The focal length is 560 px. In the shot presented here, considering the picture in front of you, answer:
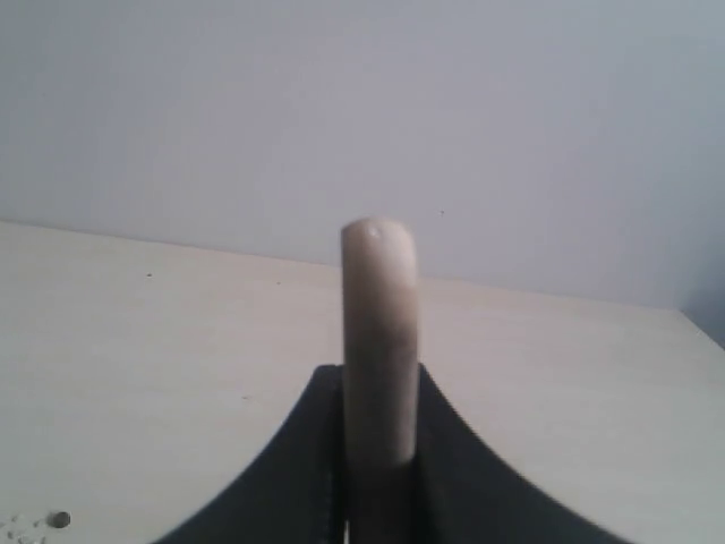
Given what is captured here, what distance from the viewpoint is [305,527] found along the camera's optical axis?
0.064 m

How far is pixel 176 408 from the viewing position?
36.8 centimetres

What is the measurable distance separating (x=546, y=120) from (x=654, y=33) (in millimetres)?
113

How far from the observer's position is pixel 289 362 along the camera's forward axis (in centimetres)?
43.2

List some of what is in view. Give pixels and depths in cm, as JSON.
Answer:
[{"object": "cream handle", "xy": [378, 305], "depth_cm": 7.8}]

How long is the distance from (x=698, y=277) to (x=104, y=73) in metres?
0.654

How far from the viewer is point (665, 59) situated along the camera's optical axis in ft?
1.675

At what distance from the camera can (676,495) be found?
402 mm

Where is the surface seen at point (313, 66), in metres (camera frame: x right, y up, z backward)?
(-0.041, 0.158, -0.483)

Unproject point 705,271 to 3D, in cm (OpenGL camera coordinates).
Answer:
(39.5, -2.5, -64.7)

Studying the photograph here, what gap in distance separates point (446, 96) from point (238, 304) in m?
0.263

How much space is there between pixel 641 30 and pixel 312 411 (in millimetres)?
521

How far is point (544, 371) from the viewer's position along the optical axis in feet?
1.653

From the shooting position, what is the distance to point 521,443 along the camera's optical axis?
41.3 cm

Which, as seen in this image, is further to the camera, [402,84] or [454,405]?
[402,84]

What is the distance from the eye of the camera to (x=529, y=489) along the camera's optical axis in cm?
7.2

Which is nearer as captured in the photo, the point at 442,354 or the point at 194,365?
the point at 194,365

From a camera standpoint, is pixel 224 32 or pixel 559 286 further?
pixel 559 286
